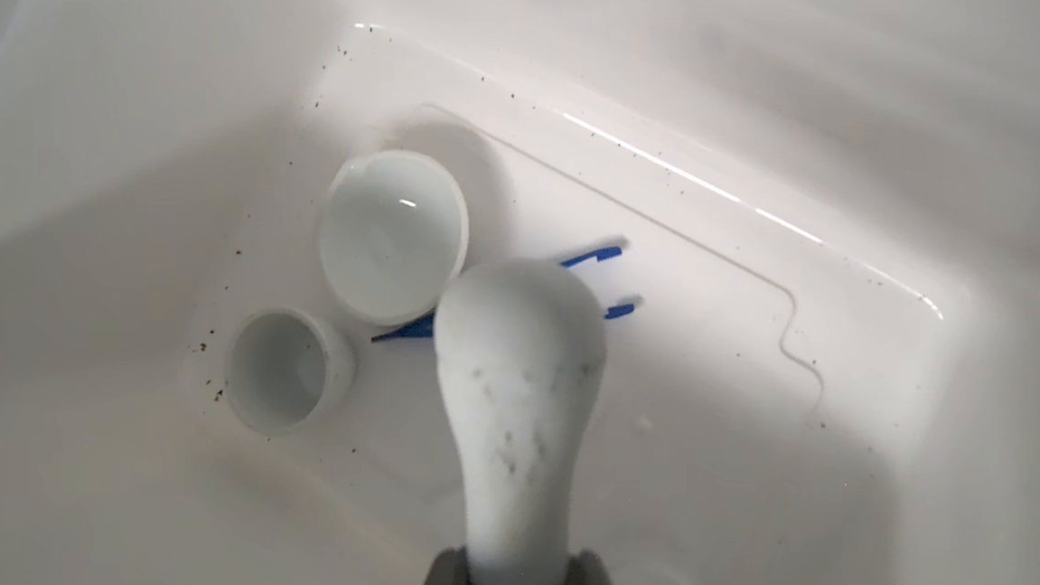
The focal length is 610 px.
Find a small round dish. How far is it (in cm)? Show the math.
Pixel: (393, 222)
Opposite edges: (393, 150), (393, 325)
Size in the image = 325 − 150 = 175 px
Actual size ≈ 6.5 cm
Depth = focal length × actual size ÷ size in the image = 610 × 6.5 ÷ 175 = 22.7 cm
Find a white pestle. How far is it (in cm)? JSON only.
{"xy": [520, 343], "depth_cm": 7.6}
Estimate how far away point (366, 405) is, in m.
0.258
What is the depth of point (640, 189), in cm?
24.0
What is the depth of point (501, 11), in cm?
20.4
